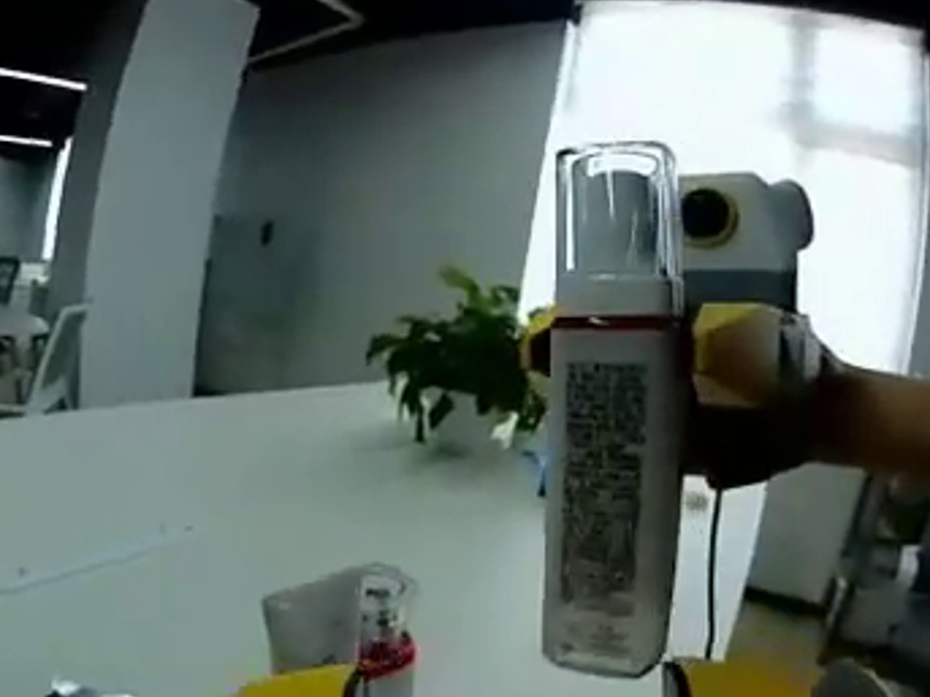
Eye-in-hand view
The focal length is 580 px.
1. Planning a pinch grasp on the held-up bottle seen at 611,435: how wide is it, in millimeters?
About 30 mm across.
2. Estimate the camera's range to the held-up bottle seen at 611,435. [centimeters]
Depth: 12.2 cm.
